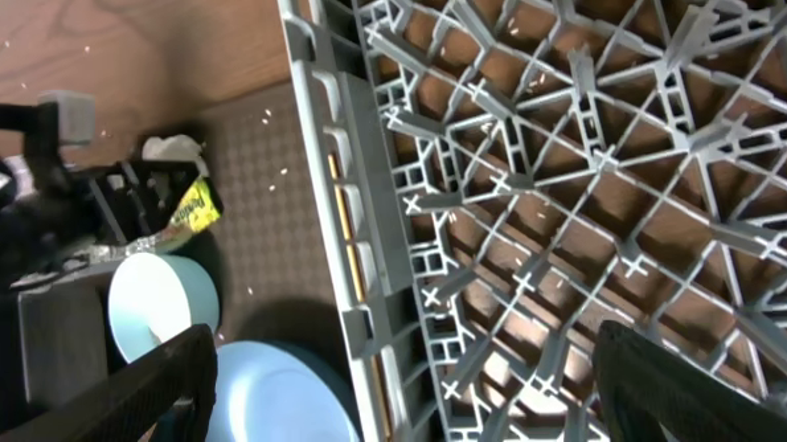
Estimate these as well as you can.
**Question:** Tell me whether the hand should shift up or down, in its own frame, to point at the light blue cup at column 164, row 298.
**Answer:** down

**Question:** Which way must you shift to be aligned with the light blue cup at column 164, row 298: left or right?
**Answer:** left

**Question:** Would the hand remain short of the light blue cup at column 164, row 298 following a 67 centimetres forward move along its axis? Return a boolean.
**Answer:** false

